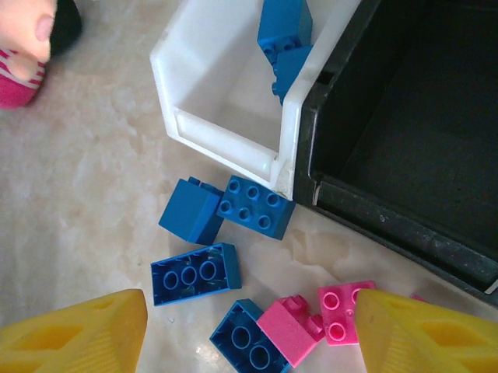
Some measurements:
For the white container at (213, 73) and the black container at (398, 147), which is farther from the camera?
The white container.
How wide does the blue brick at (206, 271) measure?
Approximately 1.2 in.
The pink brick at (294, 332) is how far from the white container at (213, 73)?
Approximately 7.7 in.
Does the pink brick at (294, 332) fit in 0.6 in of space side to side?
No.
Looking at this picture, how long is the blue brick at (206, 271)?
Approximately 2.6 in.
